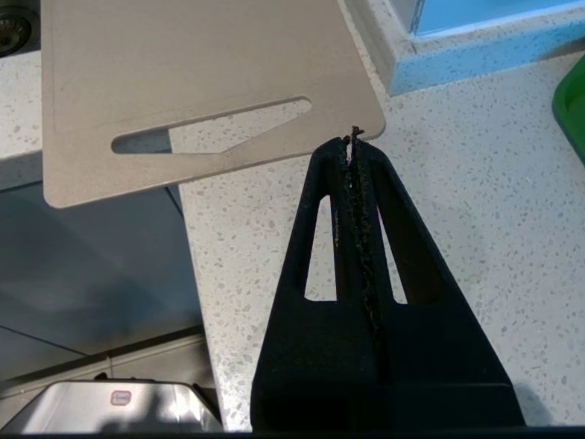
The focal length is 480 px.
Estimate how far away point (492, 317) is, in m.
0.300
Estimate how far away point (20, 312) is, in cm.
65.4
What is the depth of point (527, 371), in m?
0.286
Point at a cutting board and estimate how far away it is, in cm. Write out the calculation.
Location: (196, 33)
Endpoints: (42, 55), (355, 50)
Size in pixels = √((355 - 42)² + (55 - 50)²) = 313 px
True size ≈ 25.3 cm
Distance from the camera = focal length × true size / size in pixels = 480 × 25.3 / 313 = 38.8 cm
